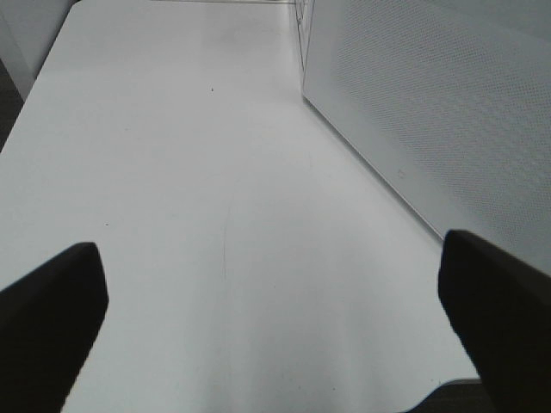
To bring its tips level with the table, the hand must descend 9.7 in.
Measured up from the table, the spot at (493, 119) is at 6.3 in.
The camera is 14.2 in above the table.
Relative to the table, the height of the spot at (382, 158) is 1.5 in.
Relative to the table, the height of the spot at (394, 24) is 6.8 in.
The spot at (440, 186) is 2.8 in above the table.
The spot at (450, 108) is 5.7 in above the table.
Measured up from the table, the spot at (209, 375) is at 0.0 in.
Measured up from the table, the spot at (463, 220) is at 2.4 in.
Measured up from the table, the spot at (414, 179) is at 2.1 in.
